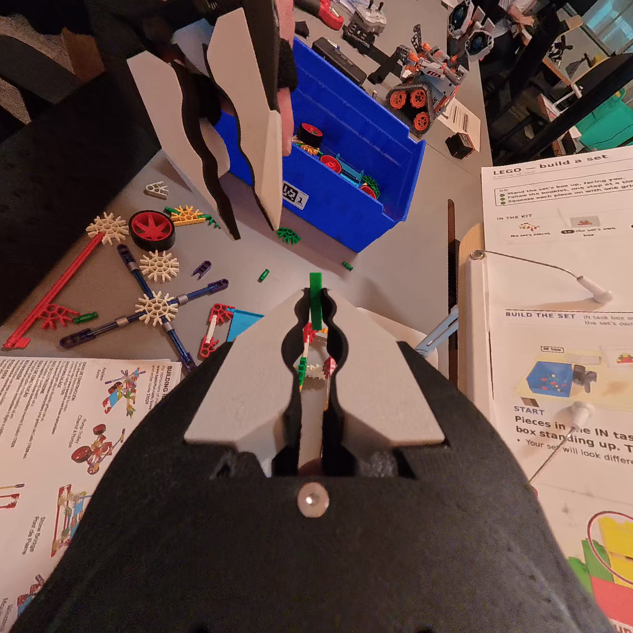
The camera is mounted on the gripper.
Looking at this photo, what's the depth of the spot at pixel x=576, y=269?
Approximately 0.219 metres.

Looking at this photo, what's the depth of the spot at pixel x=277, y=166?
Approximately 0.159 metres.

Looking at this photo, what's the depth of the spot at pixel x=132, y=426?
Approximately 0.223 metres.

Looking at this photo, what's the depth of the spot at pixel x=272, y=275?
Approximately 0.352 metres.

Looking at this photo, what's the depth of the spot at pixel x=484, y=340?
Approximately 0.195 metres.

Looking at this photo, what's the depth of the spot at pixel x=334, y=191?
Approximately 0.342 metres.

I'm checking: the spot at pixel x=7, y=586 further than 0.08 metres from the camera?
Yes.

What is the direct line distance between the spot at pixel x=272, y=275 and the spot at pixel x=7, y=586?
Approximately 0.320 metres.

